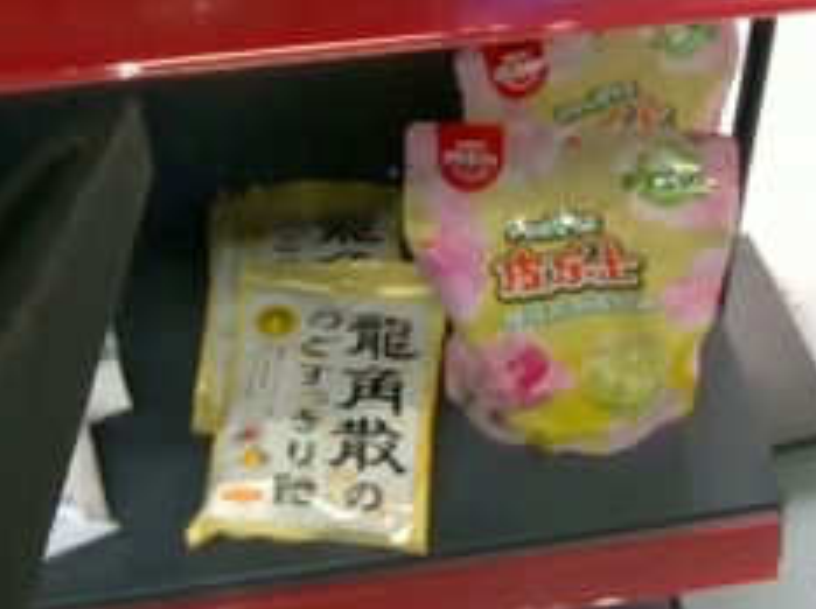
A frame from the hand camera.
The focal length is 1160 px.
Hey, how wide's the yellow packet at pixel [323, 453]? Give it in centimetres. around 12.1 cm
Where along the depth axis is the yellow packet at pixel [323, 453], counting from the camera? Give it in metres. around 0.679 m
